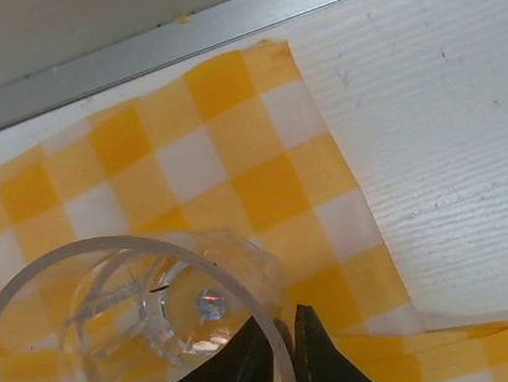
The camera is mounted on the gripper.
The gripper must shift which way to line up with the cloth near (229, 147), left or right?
left
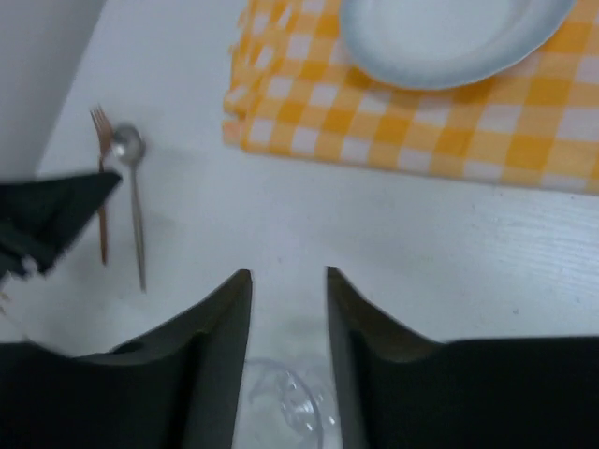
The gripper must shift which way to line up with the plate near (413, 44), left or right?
right
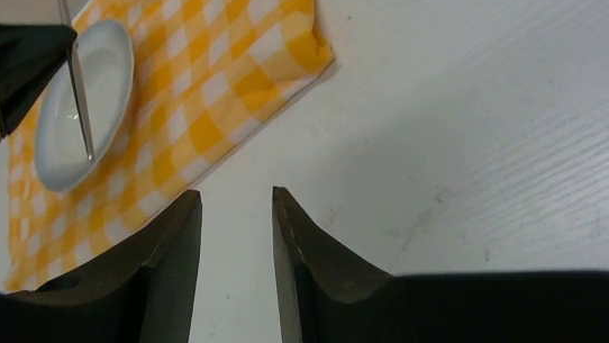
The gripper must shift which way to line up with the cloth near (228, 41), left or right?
left
